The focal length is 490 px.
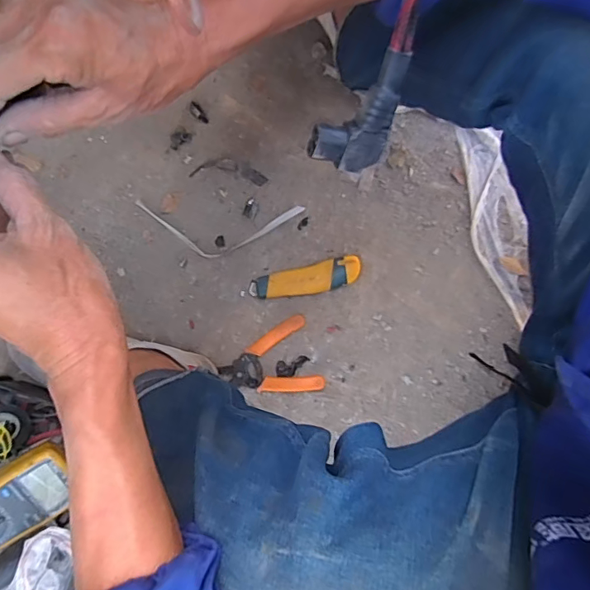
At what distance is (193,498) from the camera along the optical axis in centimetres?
32.6

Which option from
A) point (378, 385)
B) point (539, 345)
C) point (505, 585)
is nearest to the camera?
point (505, 585)

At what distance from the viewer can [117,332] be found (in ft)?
0.946

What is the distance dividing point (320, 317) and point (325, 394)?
10.6cm

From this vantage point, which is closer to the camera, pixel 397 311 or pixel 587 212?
pixel 587 212

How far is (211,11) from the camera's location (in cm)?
28.1

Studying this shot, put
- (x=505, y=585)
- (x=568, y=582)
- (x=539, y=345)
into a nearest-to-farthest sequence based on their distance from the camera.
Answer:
(x=568, y=582)
(x=505, y=585)
(x=539, y=345)

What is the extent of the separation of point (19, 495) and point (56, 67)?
0.523 meters

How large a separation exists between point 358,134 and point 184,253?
1.444 feet

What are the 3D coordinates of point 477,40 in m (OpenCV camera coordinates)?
(0.140, -0.196, 0.378)

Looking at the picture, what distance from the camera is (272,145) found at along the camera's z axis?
0.730m

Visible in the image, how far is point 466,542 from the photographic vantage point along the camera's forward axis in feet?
0.872

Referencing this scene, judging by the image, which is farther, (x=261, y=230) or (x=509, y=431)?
(x=261, y=230)

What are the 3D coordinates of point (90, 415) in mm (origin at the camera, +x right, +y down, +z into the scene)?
(-111, 65, 266)

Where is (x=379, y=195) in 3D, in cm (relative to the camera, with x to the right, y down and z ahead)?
(12.2, -14.4, 70.9)

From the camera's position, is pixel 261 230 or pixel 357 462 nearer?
pixel 357 462

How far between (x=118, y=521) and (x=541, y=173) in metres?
0.384

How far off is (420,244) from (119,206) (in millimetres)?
442

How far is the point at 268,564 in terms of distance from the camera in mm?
253

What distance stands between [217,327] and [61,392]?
1.368 feet

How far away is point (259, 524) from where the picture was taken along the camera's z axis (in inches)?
11.08

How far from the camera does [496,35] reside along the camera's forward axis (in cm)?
35.2

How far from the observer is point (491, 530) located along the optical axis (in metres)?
0.292
